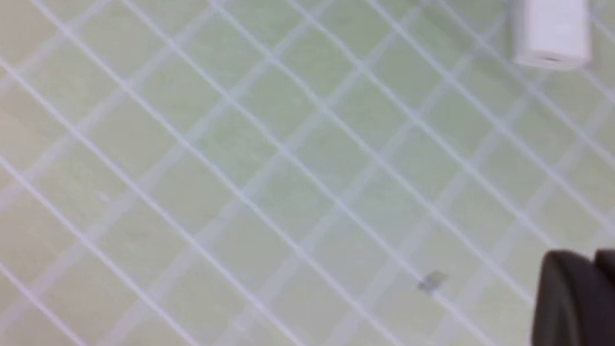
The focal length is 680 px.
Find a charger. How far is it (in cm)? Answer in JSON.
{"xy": [551, 24], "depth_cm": 47.5}
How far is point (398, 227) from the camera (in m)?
0.438
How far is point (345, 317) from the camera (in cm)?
41.5
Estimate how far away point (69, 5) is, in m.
0.427
